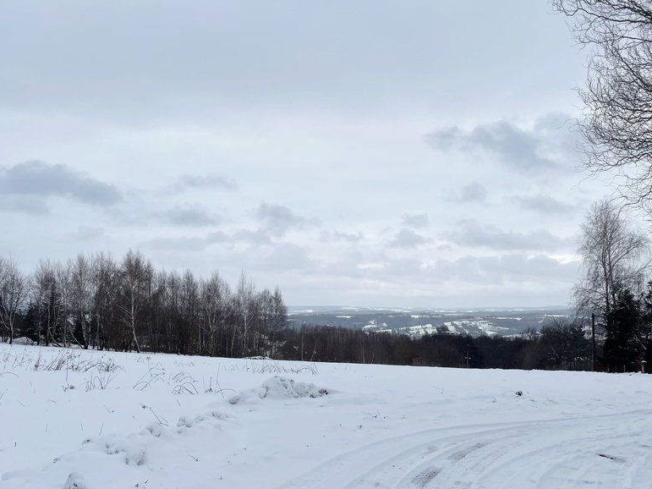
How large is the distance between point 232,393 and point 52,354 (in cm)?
893

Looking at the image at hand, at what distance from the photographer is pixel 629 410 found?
34.4 ft

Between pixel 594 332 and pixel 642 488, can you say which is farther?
pixel 594 332

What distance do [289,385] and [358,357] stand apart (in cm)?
6458

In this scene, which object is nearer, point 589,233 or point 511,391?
point 511,391

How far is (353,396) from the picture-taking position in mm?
10022

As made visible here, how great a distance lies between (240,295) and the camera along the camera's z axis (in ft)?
224

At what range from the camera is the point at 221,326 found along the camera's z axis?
6230 centimetres

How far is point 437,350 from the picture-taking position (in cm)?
7402

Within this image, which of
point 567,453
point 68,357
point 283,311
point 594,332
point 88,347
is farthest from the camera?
point 283,311

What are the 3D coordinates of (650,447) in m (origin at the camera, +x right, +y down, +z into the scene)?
(4.51, 2.82, 7.07)

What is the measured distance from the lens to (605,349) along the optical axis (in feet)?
125

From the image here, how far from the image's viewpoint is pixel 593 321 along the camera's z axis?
37255mm

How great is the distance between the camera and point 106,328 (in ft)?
188

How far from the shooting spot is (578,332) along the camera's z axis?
1898 inches

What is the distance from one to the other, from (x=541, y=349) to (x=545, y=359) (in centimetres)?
718

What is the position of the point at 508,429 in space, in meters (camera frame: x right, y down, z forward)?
(2.89, 2.92, 8.12)

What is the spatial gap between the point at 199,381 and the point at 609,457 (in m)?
7.76

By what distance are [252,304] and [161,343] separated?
40.5 ft

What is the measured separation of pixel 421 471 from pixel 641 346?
38568mm

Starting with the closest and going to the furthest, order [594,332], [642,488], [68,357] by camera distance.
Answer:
1. [642,488]
2. [68,357]
3. [594,332]

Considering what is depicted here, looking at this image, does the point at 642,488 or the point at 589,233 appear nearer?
the point at 642,488

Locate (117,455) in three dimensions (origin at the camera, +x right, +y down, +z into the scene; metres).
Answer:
(-2.08, 2.11, 5.25)
